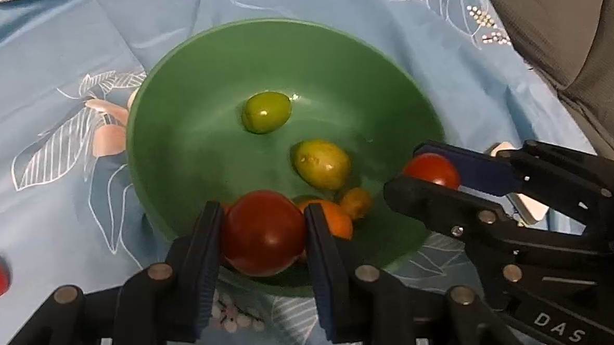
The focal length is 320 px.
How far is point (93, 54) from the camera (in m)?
0.311
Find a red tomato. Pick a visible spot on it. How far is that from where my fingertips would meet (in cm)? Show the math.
Where the fingertips would meet: at (267, 215), depth ≈ 13.1 cm
Red tomato: at (265, 229), depth ≈ 10.2 cm
Forward = object depth − fingertip depth = 10.2 − 13.1 = -2.9 cm
Right of the fingertips ≈ -0.1 cm
Down from the fingertips ≈ -0.2 cm
Distance = √(forward² + right² + down²) = √((-2.9)² + (-0.1)² + (-0.2)²) = 2.9 cm
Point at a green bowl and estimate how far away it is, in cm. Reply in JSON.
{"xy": [192, 152], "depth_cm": 24.6}
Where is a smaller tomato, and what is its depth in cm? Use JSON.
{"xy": [340, 222], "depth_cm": 19.1}
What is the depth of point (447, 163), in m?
0.131
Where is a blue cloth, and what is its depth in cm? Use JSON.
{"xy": [16, 122], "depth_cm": 24.7}
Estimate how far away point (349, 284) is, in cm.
7.5
